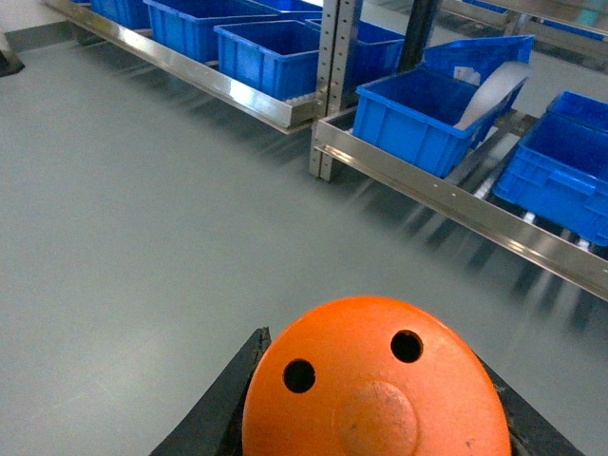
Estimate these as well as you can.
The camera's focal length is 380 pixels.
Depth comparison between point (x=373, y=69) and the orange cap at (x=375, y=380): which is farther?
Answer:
Point (x=373, y=69).
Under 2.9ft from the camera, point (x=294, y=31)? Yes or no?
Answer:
No.
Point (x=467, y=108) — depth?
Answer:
4.6ft.
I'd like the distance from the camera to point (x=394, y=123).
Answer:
3.7ft.
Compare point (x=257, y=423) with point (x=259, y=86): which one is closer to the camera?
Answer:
Point (x=257, y=423).
